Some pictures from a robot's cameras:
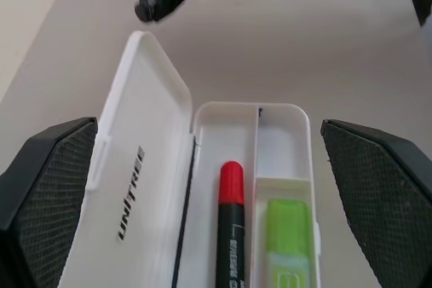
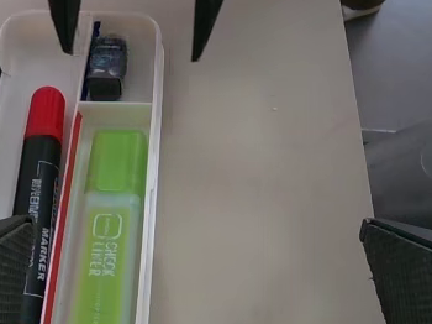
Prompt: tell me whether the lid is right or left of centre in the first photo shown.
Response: right

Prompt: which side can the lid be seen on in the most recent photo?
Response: left

